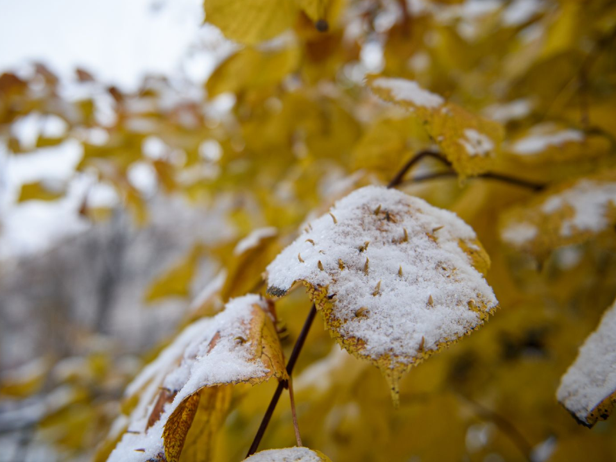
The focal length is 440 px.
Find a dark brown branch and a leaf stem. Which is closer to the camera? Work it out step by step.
Dark brown branch: pixel (283, 383), depth: about 9.7 cm
Leaf stem: pixel (452, 173), depth: about 15.4 cm
Compare the depths: 9.7 < 15.4
Answer: dark brown branch
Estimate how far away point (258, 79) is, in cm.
19.7
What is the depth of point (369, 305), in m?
0.082
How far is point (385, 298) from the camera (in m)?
0.083
